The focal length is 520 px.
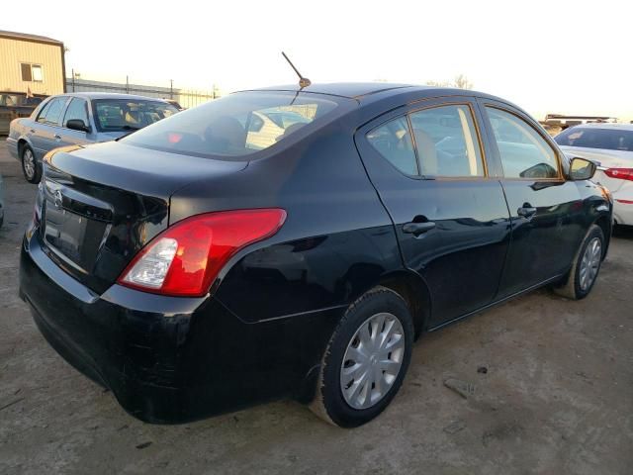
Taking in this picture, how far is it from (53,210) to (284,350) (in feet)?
4.05

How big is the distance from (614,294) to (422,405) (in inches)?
113

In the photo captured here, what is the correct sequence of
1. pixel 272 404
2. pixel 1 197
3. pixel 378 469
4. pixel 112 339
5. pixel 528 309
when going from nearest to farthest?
pixel 112 339
pixel 378 469
pixel 272 404
pixel 528 309
pixel 1 197

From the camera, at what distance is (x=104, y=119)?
7039mm

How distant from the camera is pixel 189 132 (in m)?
2.70

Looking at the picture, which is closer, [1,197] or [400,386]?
[400,386]

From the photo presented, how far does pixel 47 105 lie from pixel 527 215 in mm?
7883

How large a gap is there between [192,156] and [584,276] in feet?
11.5

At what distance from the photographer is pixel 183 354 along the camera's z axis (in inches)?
71.7

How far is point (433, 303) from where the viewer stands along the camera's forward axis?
2.73 m

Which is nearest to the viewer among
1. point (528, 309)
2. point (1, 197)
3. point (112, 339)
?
point (112, 339)

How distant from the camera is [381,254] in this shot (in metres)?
2.30

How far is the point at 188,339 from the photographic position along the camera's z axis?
1.81m

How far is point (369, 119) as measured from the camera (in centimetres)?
244

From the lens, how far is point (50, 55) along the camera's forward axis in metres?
25.7

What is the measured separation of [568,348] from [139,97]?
6.89 metres

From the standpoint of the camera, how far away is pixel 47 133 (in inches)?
307

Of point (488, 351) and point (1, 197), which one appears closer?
point (488, 351)

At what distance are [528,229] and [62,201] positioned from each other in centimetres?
265

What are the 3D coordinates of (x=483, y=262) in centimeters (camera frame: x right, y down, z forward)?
(95, 14, 297)

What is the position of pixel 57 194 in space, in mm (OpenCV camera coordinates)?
(-1137, -189, 2279)

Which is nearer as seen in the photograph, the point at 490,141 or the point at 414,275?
the point at 414,275

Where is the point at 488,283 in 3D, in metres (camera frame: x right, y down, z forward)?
(1.03, 0.27, 3.10)
